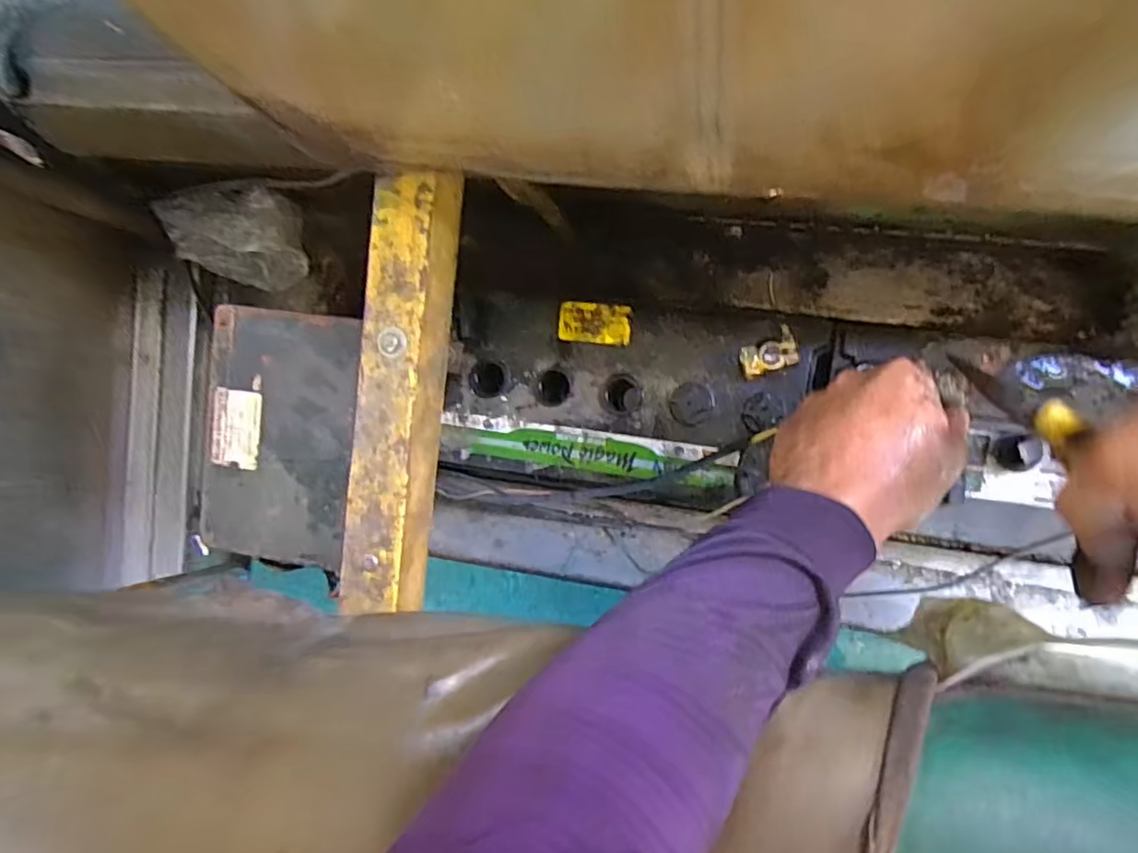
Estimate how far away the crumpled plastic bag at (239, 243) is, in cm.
61.4
